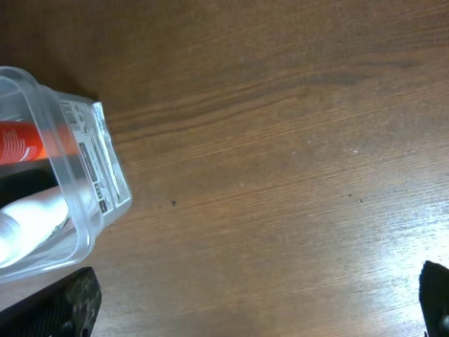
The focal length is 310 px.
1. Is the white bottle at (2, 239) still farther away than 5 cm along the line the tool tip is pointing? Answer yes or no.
yes
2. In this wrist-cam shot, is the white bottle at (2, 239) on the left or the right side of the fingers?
left
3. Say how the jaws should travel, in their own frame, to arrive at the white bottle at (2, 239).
15.2 cm left; 4.7 cm down; 8.3 cm forward
